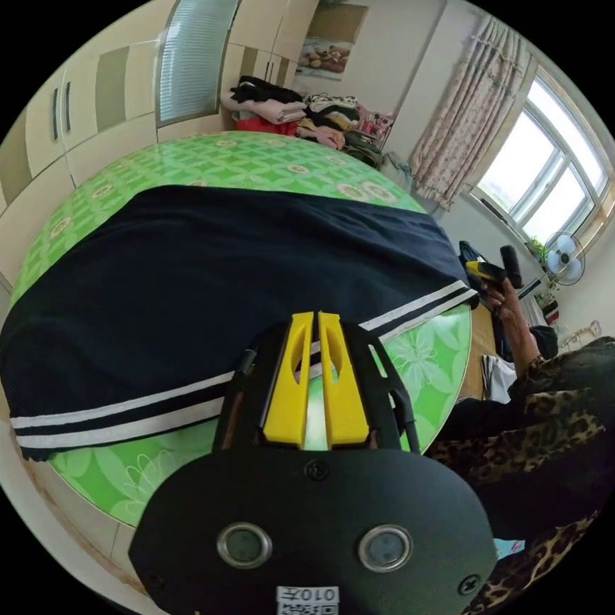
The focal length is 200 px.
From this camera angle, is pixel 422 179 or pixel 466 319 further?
pixel 422 179

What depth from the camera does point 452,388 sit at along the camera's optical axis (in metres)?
0.25

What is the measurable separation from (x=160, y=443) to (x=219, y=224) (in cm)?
30.3

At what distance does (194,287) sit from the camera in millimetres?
218

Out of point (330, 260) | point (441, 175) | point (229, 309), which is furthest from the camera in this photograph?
point (441, 175)

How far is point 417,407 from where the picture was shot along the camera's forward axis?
0.726 ft

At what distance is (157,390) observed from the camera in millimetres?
148

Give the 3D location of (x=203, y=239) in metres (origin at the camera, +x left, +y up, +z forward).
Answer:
(0.153, 0.101, 0.261)

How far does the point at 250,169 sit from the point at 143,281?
436 millimetres

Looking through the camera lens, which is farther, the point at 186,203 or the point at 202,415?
the point at 186,203

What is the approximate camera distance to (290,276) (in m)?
0.27

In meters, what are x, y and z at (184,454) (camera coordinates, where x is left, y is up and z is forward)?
(0.117, -0.137, 0.135)

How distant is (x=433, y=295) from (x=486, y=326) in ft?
3.67

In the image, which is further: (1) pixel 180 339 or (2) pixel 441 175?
(2) pixel 441 175

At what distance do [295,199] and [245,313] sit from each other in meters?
0.25

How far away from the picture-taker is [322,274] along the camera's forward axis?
0.28 meters

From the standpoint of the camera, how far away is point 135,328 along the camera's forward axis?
16.6cm

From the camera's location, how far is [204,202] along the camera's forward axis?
295mm

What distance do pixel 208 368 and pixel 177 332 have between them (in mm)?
53

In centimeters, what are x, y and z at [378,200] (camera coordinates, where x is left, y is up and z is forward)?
(-21.2, 32.1, 52.7)

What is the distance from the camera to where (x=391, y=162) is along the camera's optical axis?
1.61 m

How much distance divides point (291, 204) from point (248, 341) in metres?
0.26

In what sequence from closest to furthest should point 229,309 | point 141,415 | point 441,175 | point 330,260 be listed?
point 141,415, point 229,309, point 330,260, point 441,175
